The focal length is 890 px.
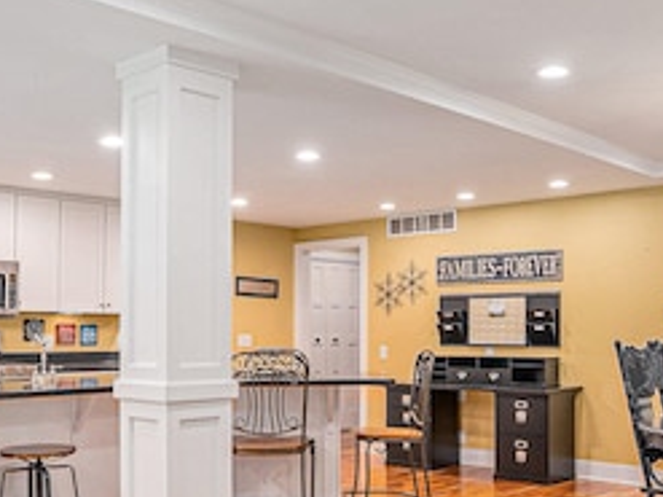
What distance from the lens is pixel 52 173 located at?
6.46 m

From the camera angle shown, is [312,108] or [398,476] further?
[398,476]

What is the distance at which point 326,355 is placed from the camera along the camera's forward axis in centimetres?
962

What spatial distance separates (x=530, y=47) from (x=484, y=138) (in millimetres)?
1339

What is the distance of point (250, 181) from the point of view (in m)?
6.76

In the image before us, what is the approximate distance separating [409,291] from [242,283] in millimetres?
1647

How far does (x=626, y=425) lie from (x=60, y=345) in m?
4.68

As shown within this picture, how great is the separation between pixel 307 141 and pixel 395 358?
3.70 meters

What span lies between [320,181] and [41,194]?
2289mm

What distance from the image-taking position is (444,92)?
4604mm

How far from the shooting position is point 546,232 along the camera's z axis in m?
7.63

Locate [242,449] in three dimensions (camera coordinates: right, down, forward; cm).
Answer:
(-48, 109, 468)

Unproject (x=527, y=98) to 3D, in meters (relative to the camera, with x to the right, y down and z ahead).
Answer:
(1.02, -0.77, 4.84)

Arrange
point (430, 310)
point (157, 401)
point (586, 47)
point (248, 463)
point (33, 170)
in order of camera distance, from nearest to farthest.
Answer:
1. point (157, 401)
2. point (586, 47)
3. point (248, 463)
4. point (33, 170)
5. point (430, 310)

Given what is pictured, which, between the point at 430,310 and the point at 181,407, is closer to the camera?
the point at 181,407

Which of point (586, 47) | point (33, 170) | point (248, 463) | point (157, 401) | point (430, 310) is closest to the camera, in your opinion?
point (157, 401)

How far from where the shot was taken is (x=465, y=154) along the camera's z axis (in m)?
5.79

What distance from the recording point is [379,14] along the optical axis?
143 inches

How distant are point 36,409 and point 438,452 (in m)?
4.12

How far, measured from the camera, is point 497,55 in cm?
413

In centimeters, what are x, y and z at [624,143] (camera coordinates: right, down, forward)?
(190, -66, 599)

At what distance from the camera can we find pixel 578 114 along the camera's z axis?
17.0 ft

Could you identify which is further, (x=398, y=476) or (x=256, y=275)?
(x=256, y=275)
